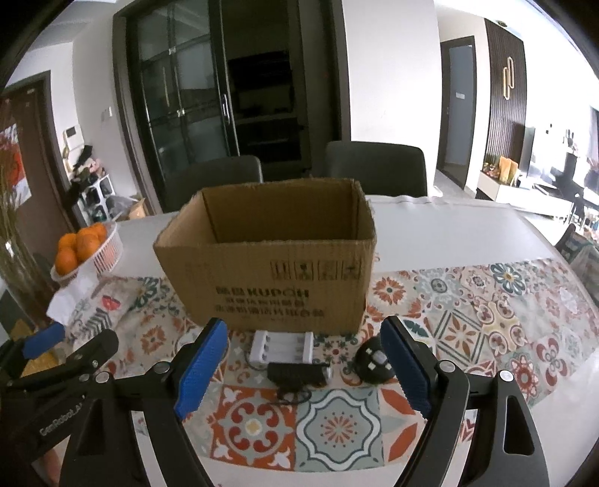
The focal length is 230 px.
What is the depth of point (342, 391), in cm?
22.8
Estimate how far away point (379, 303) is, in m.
0.322
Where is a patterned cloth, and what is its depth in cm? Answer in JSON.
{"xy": [352, 422], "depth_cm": 19.7}
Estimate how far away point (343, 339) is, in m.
0.283
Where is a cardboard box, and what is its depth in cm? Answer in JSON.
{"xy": [269, 256], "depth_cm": 20.3}
